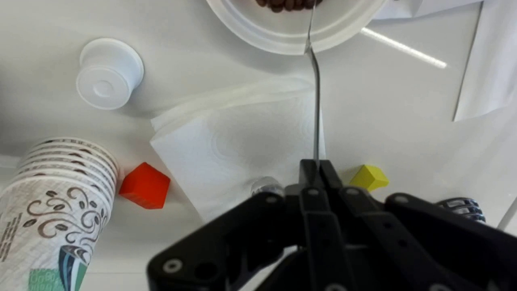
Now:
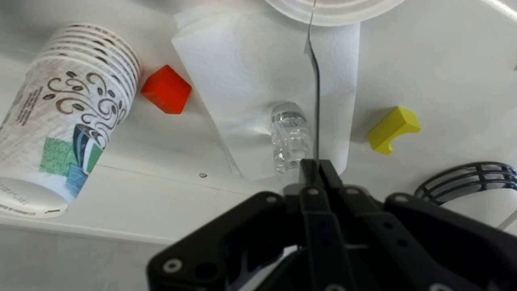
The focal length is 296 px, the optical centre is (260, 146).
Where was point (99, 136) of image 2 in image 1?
[84, 252]
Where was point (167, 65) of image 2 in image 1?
[144, 162]
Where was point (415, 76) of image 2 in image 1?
[373, 137]
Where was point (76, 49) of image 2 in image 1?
[53, 165]
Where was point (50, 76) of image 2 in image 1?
[29, 200]
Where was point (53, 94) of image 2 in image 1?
[34, 219]
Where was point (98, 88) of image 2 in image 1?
[80, 202]
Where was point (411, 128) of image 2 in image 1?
[381, 183]
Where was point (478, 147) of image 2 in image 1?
[440, 187]
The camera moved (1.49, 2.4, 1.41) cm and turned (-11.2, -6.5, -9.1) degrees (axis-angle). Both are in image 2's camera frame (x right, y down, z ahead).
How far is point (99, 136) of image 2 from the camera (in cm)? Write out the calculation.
In image 1: (84, 252)
Lens distortion: small
With the camera's turn undone = (84, 252) rotated by (11.2, 6.5, 9.1) degrees = (124, 163)
Parallax in y = 163 - 136 = 27 px
Pixels from centre = 163 - 146 = 17 px
Depth = (focal length · move down - pixels from centre · move ahead) / parallax = (296 · 2.4 - 17 · 1.41) / 27 = (710.4 - 23.97) / 27 = 686.43 / 27 = 25.4 cm
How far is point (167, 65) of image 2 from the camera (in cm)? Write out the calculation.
In image 1: (144, 162)
Lens distortion: small
With the camera's turn undone = (144, 162) rotated by (11.2, 6.5, 9.1) degrees = (183, 89)
Parallax in y = 89 - 65 = 24 px
Pixels from centre = 89 - 146 = -57 px
Depth = (focal length · move down - pixels from centre · move ahead) / parallax = (296 · 2.4 - (-57) · 1.41) / 24 = (710.4 - (-80.37)) / 24 = 790.77 / 24 = 32.9 cm
